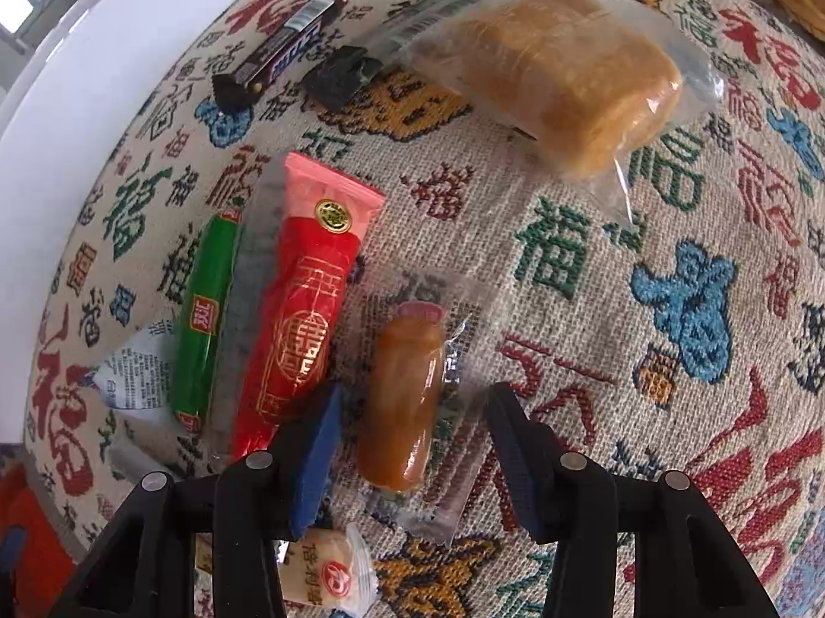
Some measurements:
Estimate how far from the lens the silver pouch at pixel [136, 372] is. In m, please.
That's 0.119 m.
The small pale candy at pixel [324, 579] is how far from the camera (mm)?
Looks like 100 mm.
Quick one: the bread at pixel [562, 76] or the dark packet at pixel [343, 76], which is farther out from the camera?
I think the dark packet.
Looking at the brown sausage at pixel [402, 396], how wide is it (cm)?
Around 2.4 cm, I'd say.
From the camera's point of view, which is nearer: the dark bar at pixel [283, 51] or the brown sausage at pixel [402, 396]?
The brown sausage is the nearer one.
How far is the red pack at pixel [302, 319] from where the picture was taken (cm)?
It's about 11.3 cm away.
